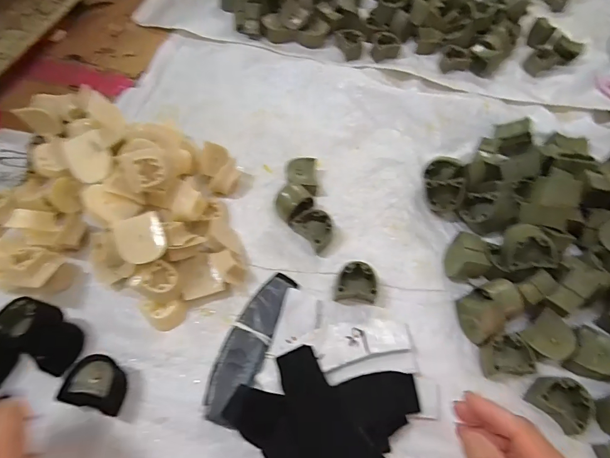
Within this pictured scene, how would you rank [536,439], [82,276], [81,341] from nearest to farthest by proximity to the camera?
[536,439], [81,341], [82,276]

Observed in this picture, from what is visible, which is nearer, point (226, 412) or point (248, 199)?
point (226, 412)

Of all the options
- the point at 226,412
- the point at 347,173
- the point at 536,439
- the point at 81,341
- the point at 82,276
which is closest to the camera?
the point at 536,439

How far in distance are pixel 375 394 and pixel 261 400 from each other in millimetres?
106

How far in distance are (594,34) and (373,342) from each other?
2.401 ft

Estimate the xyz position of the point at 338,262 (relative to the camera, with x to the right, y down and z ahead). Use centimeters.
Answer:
(4.0, 3.9, 43.6)

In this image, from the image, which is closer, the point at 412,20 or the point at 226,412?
the point at 226,412

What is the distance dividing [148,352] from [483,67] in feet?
2.072

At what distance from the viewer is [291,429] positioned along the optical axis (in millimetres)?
321

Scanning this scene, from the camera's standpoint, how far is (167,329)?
0.393 metres

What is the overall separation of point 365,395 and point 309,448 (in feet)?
0.221

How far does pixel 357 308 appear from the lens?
410 mm

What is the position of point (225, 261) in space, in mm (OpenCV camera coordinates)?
(-84, 34, 395)

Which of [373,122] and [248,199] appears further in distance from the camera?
[373,122]

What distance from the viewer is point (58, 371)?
1.192ft

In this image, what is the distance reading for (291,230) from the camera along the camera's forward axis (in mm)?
452

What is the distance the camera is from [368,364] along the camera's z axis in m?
0.358

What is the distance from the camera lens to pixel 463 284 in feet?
1.379

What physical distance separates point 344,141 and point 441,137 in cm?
13.9

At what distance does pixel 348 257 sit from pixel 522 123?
0.311 m

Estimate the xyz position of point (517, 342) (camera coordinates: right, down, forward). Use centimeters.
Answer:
(21.1, 11.3, 36.0)

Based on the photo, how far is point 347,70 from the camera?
572 mm

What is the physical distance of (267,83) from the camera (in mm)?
586
